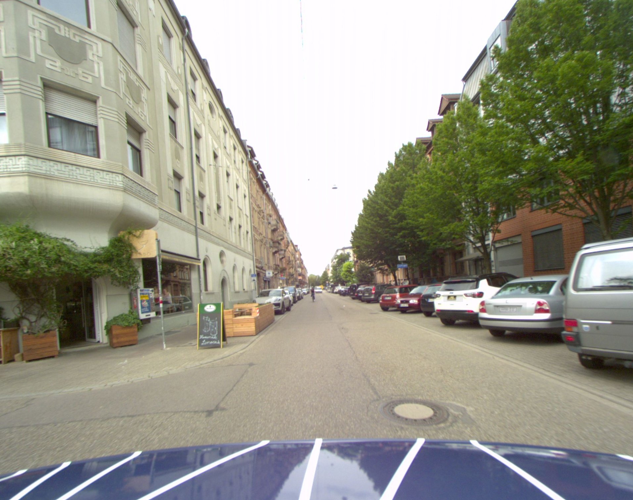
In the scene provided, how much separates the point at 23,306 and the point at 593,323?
12.1m

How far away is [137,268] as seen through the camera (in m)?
9.70

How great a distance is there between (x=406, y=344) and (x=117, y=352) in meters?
8.49

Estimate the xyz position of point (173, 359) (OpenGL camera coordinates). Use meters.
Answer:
(-3.71, -2.85, -7.57)

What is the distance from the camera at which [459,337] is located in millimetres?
8325

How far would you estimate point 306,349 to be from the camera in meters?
7.86

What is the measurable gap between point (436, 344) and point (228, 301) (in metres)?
16.5

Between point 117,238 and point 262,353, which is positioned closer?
point 262,353

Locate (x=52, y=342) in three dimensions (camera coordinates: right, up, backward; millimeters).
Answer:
(-6991, -2461, -7807)

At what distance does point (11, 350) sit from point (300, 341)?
7.61 metres

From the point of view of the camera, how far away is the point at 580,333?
399 cm

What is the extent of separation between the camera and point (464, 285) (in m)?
9.06

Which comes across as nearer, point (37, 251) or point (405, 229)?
point (37, 251)

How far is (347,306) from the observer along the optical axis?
936 inches

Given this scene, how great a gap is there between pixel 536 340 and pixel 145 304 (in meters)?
11.7

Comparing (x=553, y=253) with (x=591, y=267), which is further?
(x=553, y=253)

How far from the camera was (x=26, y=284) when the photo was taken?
24.0 ft

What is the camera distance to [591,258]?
14.1 feet

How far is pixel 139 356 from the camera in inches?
323

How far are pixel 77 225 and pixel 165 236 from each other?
4385 millimetres

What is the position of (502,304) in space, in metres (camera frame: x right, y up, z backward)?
(4.44, -1.30, -7.03)

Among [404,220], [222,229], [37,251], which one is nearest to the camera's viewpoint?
[37,251]

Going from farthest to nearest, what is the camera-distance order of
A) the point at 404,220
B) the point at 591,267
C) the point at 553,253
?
the point at 404,220 > the point at 553,253 > the point at 591,267
